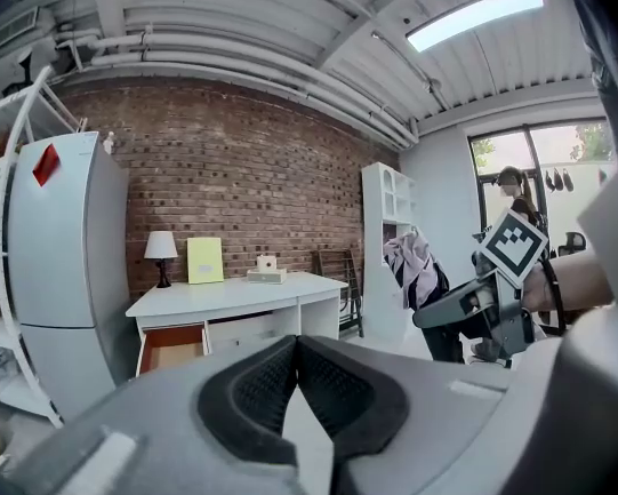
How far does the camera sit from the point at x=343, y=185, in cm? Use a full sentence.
The camera is separated from the point at x=343, y=185 by 187.1 centimetres.
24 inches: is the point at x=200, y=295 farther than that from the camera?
yep
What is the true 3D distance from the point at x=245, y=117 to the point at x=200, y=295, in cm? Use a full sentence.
The direct distance between the point at x=245, y=117 and the point at x=200, y=295 works out to 149.3 centimetres.
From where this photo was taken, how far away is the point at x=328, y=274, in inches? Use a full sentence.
From where the picture was taken, the point at x=328, y=274 is about 67.7 inches away.
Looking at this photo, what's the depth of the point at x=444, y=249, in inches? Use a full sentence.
The z-distance from the camera to the point at x=444, y=249 is 82.5 inches.
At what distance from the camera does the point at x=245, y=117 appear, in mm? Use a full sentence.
The range from the camera to the point at x=245, y=117 is 1259 millimetres.
